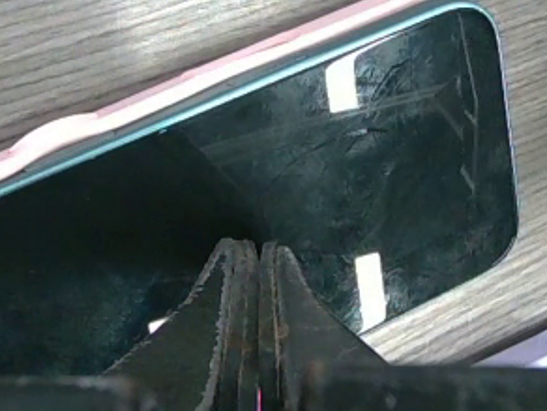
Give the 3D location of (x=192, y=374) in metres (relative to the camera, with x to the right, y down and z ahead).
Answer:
(-0.009, 0.019, 0.083)

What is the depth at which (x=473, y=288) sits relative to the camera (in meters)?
0.209

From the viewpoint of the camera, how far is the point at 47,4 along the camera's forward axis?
13.5cm

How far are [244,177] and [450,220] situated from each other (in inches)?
2.15

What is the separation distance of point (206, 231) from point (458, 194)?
61mm

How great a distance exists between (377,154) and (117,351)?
0.068 meters

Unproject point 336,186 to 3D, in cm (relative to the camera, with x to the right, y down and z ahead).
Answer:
(1.3, -0.4, 15.7)

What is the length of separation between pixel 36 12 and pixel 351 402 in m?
0.119

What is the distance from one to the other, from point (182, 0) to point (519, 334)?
0.480ft

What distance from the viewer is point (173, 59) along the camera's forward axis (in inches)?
5.87

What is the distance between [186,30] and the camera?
0.486ft

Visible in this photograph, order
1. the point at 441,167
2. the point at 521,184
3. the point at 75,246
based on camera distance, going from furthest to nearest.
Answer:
the point at 521,184, the point at 441,167, the point at 75,246

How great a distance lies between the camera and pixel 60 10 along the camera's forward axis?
0.448ft

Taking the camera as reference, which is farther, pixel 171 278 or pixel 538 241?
pixel 538 241

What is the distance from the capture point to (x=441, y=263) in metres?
0.177

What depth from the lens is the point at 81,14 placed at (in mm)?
139

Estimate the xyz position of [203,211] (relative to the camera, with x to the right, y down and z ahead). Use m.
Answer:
(-0.014, 0.001, 0.147)

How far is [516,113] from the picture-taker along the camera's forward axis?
19.4 centimetres

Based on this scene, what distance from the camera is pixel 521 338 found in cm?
22.7

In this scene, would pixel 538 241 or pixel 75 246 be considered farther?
pixel 538 241

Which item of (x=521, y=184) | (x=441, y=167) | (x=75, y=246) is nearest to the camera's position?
(x=75, y=246)

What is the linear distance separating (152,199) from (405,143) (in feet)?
0.184

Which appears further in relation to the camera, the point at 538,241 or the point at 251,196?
the point at 538,241
